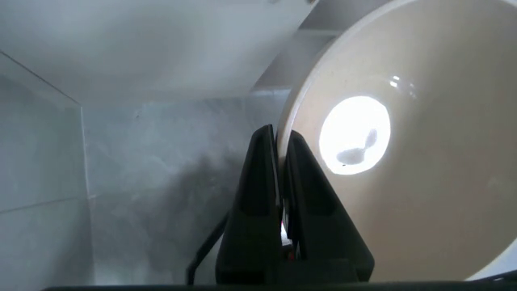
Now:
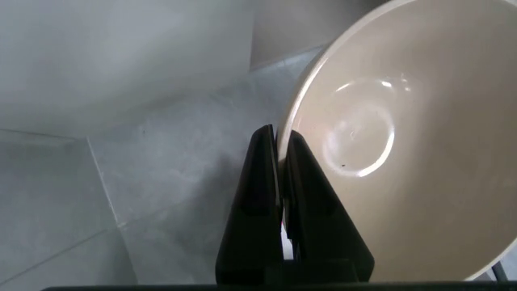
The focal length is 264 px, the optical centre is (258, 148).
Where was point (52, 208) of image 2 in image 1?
[46, 163]
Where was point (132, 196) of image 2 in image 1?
[110, 172]
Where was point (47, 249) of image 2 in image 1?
[37, 200]
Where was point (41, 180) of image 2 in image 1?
[43, 135]
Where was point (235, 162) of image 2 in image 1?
[215, 163]
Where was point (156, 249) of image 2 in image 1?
[120, 227]
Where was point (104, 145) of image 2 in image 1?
[96, 119]
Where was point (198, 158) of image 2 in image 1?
[182, 152]
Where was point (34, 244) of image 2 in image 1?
[29, 192]
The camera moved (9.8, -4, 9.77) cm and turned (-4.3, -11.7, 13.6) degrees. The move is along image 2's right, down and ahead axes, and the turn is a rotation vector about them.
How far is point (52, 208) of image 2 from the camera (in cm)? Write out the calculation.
Match in image 1: (46, 163)
Lens distortion: small
Without the rotation = (46, 163) rotated by (4.3, 11.7, -13.6) degrees = (130, 180)
Parallax in x = 130 - 52 = 78 px
Pixels from centre = 130 - 258 = -128 px
Depth = (focal length * move right - pixels from centre * move ahead) / parallax = (264 * 9.8 - (-128) * 9.77) / 78 = (2587.2 - (-1250.56)) / 78 = 3837.76 / 78 = 49.2 cm
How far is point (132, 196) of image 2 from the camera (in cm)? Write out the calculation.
Match in image 1: (110, 172)
Lens distortion: small
Without the rotation = (110, 172) rotated by (4.3, 11.7, -13.6) degrees = (181, 176)
Parallax in x = 181 - 132 = 49 px
Pixels from centre = 181 - 258 = -77 px
Depth = (focal length * move right - pixels from centre * move ahead) / parallax = (264 * 9.8 - (-77) * 9.77) / 49 = (2587.2 - (-752.29)) / 49 = 3339.49 / 49 = 68.2 cm
